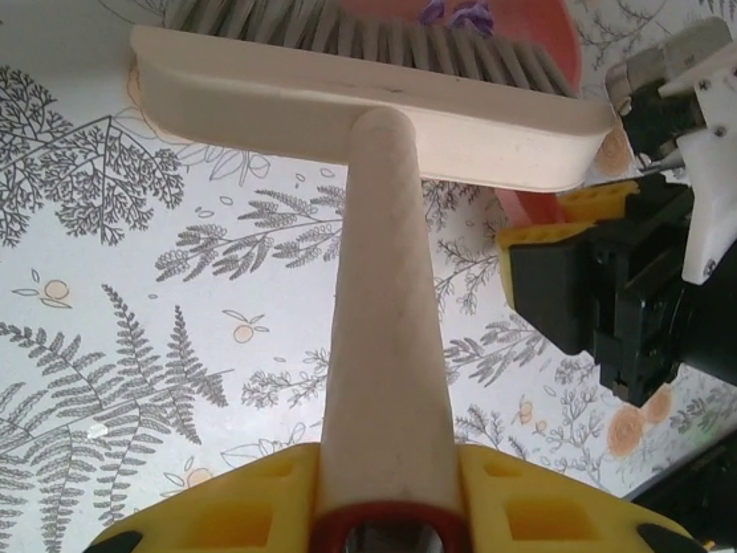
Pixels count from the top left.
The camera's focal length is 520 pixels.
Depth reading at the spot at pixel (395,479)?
0.075 meters

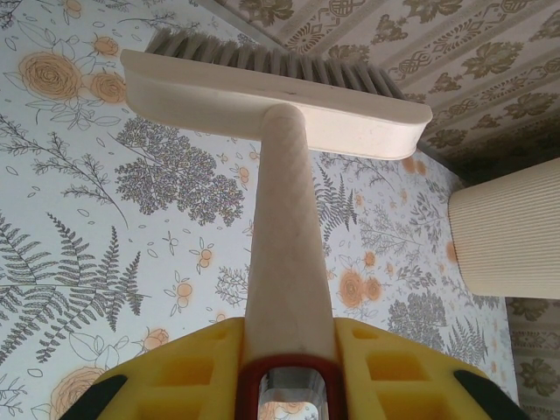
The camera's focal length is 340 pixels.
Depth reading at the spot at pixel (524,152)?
0.666 meters

